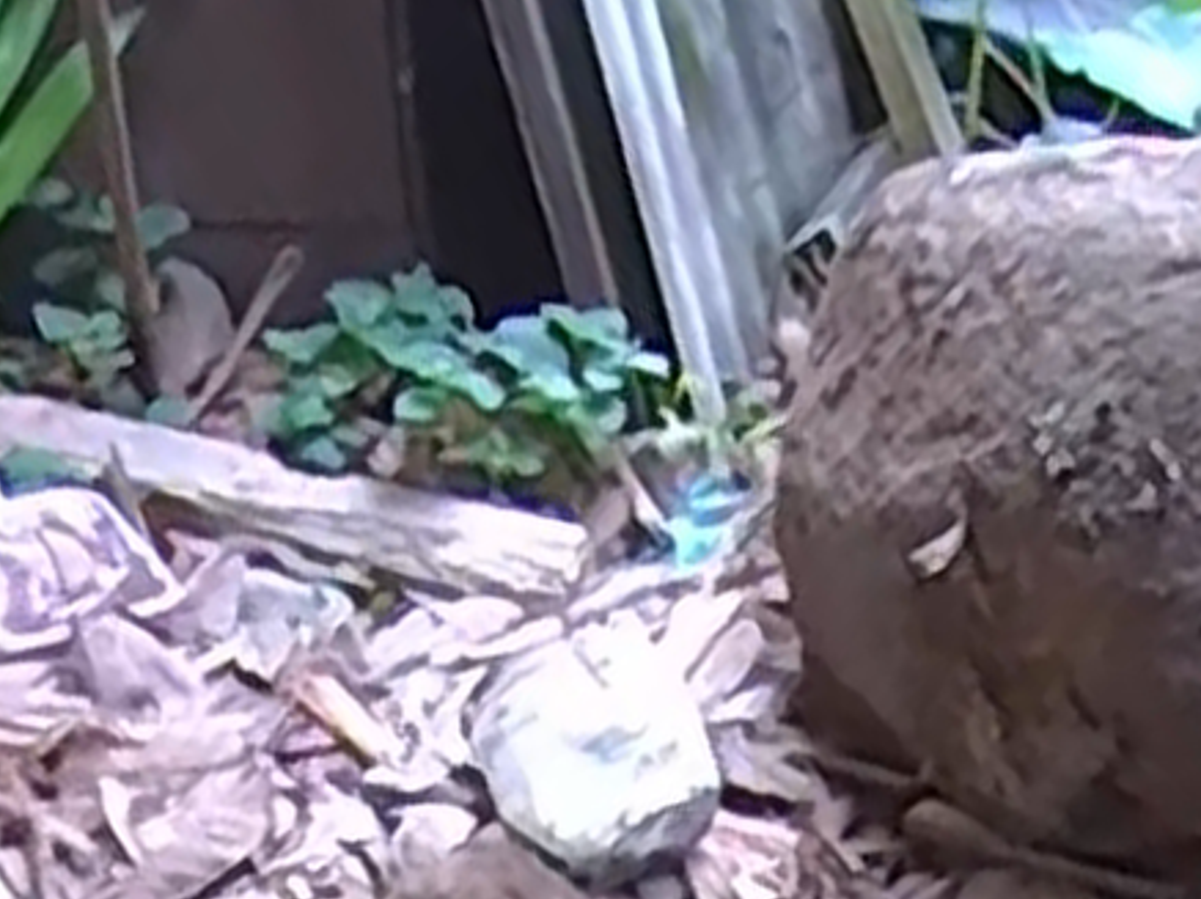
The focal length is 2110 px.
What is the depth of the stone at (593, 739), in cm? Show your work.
Edge pixels: (541, 646), (646, 873)
Physical size ≈ 11.3 cm
Size in pixels = √((646 - 541)² + (873 - 646)²) = 250 px
Depth = focal length · physical size / size in pixels = 2110 · 11.3 / 250 = 95.4 cm
